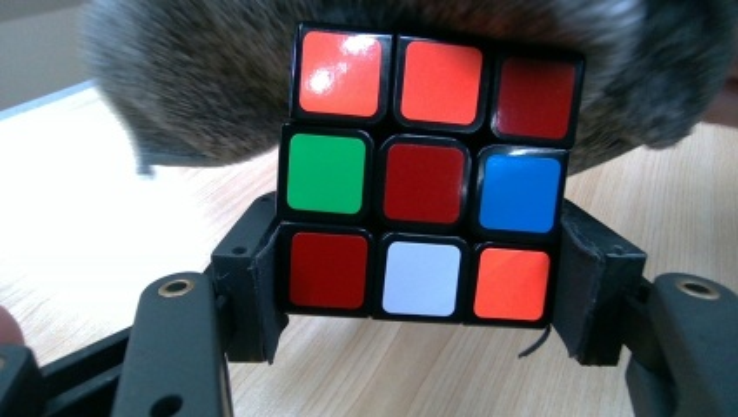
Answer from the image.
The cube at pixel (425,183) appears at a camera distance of 8.1 cm.
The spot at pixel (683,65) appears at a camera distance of 9.7 cm.
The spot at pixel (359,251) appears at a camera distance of 8.3 cm.
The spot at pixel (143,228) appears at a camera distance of 24.2 cm.
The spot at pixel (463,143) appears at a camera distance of 8.3 cm.
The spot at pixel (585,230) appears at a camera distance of 7.9 cm.
